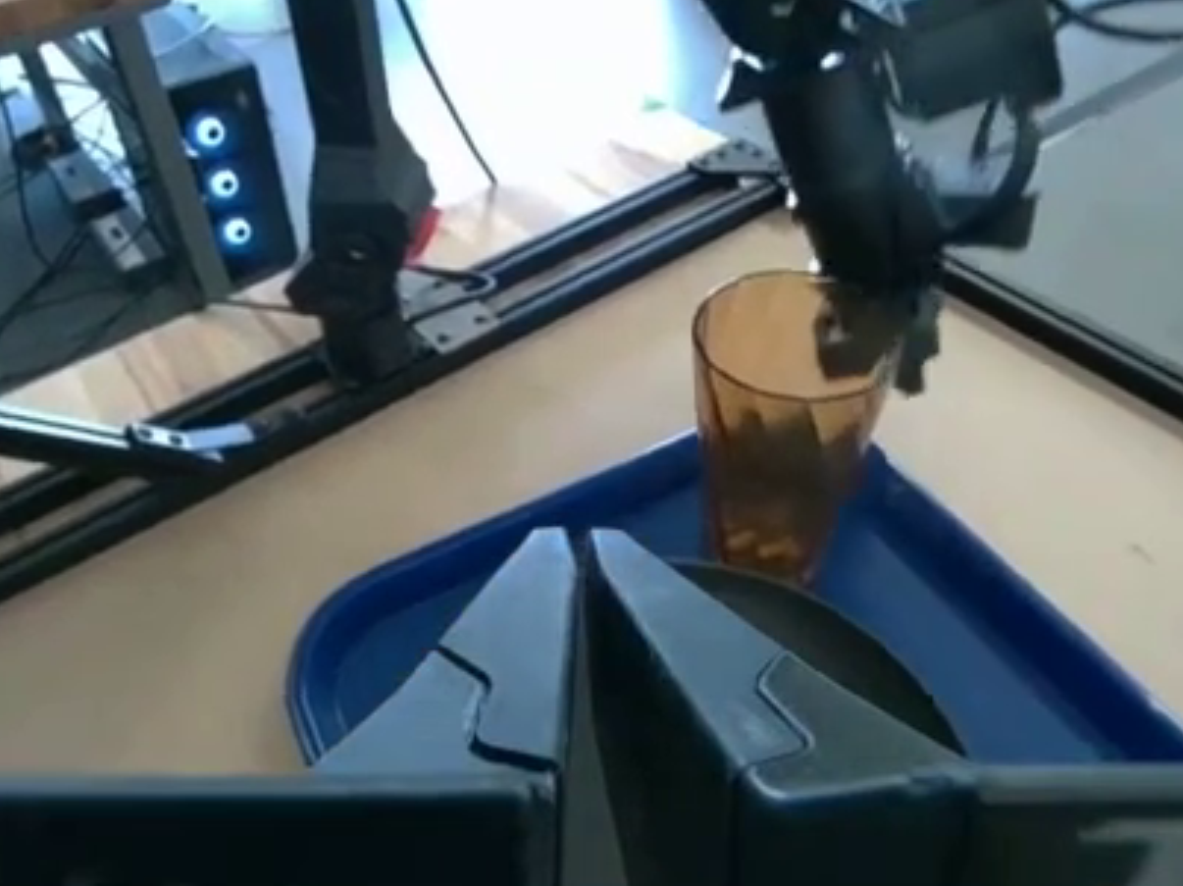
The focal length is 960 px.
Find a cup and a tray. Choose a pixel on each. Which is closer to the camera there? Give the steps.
Cup: at (781, 454), depth ≈ 43.9 cm
Tray: at (378, 643), depth ≈ 51.9 cm
Compare the depths: 43.9 < 51.9
Answer: cup
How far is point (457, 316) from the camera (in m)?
0.685
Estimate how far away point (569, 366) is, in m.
0.666
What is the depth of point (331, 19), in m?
0.476
